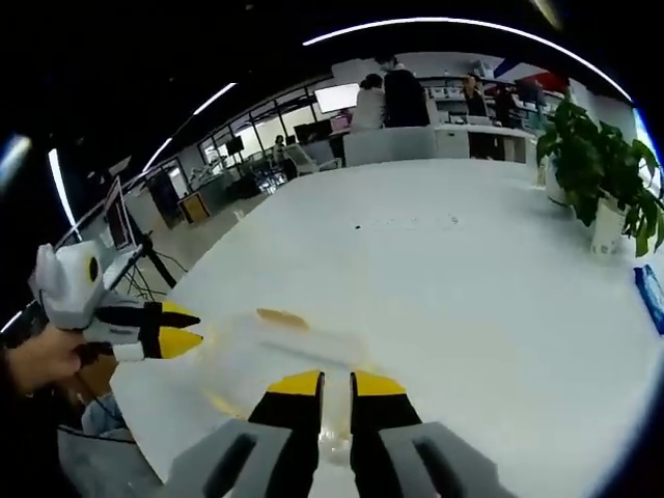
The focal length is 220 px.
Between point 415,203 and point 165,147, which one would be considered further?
point 165,147

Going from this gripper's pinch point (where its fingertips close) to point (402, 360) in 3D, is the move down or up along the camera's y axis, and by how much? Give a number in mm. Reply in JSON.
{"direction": "down", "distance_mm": 46}

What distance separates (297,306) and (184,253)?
3350mm

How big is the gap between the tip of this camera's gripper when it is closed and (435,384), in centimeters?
12.0

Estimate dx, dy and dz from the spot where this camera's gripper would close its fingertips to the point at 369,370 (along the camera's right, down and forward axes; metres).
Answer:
(0.028, 0.057, 0.085)

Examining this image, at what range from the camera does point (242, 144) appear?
11.815 ft

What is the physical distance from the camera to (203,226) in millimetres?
3603

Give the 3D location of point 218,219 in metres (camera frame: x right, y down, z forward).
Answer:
(-2.159, -0.872, 3.641)

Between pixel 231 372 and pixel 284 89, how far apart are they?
6.02 meters

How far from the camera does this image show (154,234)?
179.60 inches

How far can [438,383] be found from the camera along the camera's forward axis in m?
0.18

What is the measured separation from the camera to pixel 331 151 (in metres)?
3.59

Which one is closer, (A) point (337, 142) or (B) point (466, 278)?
(B) point (466, 278)

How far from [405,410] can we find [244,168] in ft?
17.65

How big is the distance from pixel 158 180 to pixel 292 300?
20.445ft

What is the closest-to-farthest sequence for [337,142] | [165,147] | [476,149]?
1. [476,149]
2. [337,142]
3. [165,147]

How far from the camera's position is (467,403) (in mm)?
148

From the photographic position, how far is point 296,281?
14.62 inches

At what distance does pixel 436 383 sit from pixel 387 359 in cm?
6.1

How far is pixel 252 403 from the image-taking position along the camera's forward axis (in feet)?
0.68

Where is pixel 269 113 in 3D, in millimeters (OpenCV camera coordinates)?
(-1655, -3936, 4467)

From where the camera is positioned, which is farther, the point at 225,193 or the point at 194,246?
the point at 225,193

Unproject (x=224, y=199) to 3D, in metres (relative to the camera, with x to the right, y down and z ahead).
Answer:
(-2.389, -1.454, 4.229)

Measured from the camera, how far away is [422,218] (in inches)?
16.89

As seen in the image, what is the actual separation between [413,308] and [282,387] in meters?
0.22

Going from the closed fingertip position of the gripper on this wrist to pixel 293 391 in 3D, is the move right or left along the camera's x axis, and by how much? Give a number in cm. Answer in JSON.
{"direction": "left", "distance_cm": 2.8}

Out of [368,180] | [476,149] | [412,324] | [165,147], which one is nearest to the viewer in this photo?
[412,324]
